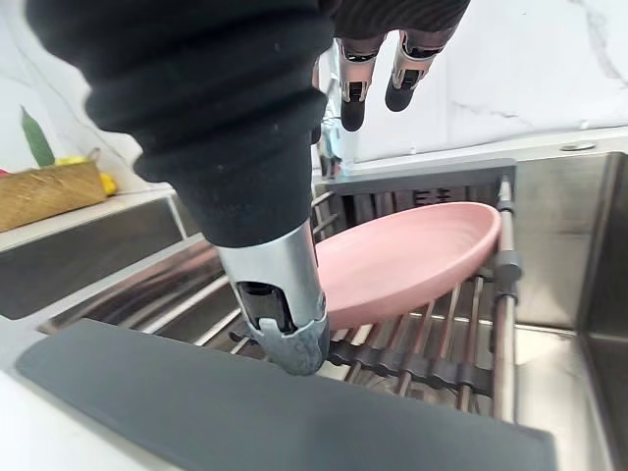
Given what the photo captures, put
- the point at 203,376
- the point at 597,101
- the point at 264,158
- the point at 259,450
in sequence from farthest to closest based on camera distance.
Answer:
the point at 597,101 → the point at 203,376 → the point at 259,450 → the point at 264,158

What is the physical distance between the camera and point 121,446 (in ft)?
0.328

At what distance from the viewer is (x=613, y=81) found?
331 mm

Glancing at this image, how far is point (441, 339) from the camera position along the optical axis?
18.6 cm

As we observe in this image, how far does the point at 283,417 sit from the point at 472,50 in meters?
0.498

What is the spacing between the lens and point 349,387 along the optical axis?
0.091 meters

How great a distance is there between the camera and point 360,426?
0.080 m

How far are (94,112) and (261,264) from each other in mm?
39

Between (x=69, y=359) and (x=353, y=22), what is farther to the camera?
(x=69, y=359)

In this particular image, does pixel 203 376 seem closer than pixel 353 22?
No

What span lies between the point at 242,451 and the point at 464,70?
501 millimetres

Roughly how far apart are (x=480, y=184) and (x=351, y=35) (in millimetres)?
305

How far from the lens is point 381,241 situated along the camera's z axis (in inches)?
13.19

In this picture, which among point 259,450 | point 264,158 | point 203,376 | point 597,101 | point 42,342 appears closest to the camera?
point 264,158

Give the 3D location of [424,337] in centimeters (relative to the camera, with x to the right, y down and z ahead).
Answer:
(7.9, 6.0, 19.9)

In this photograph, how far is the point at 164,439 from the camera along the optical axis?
0.096 metres

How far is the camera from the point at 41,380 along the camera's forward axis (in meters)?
0.139

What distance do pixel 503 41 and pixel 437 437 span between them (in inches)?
19.23

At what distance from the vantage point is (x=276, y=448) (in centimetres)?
7.8

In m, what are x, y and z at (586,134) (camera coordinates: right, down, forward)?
(0.342, -0.137, 0.356)

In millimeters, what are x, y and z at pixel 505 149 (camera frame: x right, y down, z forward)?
(272, -133, 403)

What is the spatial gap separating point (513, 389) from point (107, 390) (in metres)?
0.153
